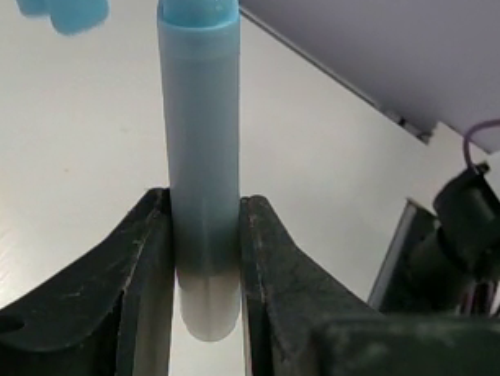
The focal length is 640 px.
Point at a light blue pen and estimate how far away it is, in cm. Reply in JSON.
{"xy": [198, 12], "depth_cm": 10.4}
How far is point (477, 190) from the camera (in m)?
0.548
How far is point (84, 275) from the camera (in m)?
0.094
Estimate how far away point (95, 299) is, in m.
0.084
